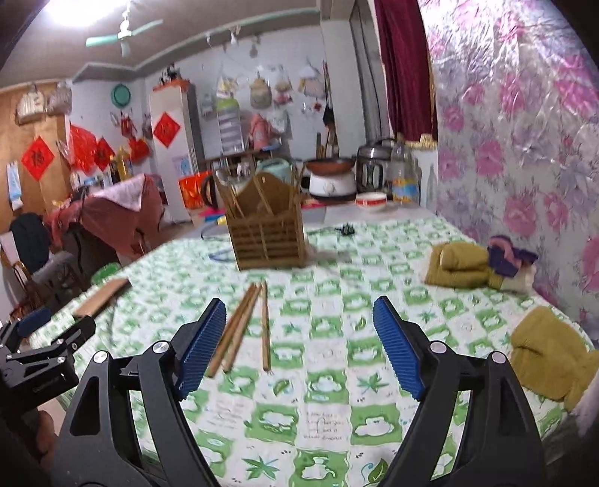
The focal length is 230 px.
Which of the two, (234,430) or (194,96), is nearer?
(234,430)

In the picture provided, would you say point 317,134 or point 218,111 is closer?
point 218,111

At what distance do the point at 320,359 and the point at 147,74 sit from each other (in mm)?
3662

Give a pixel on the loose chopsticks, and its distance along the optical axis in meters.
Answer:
[241,326], 0.306 meters

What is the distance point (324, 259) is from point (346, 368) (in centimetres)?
28.8

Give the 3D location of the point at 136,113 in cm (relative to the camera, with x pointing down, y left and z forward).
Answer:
(-174.6, 225.8, 223.5)

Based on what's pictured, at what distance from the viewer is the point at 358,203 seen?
0.834 meters

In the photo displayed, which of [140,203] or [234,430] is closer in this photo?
[234,430]

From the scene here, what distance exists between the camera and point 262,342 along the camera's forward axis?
27.2 cm

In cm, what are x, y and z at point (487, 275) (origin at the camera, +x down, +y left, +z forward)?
(5.8, -30.2, 27.7)

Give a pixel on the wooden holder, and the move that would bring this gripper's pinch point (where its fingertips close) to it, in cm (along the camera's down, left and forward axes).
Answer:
(268, 240), offset (-3.5, 6.5, 33.0)

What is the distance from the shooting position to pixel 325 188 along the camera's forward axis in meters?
1.008

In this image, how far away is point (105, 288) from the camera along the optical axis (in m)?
0.388

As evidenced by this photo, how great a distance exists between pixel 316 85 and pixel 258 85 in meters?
0.644

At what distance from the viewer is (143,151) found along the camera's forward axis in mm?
2397

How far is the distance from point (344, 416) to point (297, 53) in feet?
9.406

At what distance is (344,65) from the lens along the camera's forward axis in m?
1.850

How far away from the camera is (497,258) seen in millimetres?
260

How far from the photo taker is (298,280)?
41.5 centimetres
